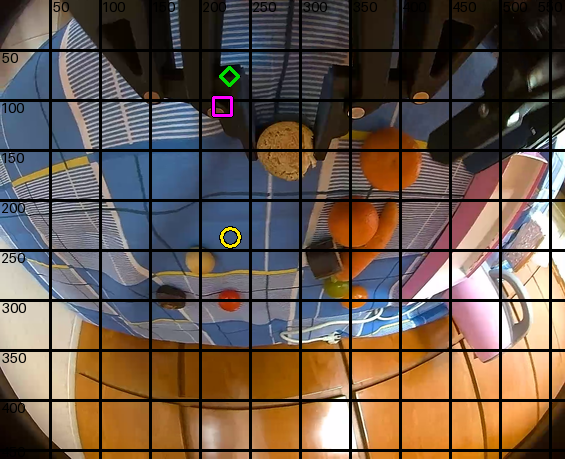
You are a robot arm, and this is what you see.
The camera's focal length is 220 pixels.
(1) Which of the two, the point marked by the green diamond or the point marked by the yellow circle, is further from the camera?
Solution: the point marked by the yellow circle
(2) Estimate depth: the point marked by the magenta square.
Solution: 72 mm
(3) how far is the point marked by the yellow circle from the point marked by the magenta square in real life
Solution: 129 mm
